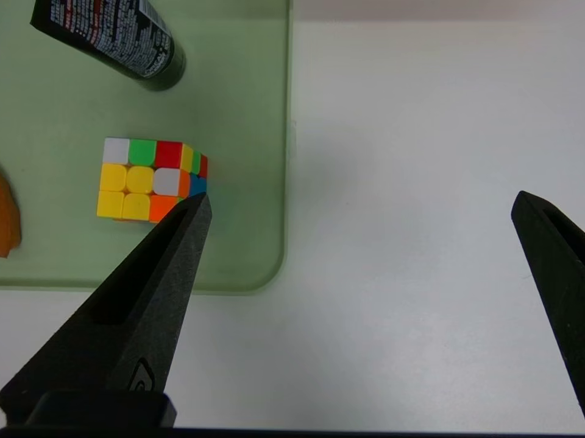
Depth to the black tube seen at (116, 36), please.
259 millimetres from the camera.

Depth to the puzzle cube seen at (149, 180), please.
276 millimetres from the camera.

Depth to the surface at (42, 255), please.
340 millimetres from the camera.

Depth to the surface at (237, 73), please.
332 millimetres from the camera.

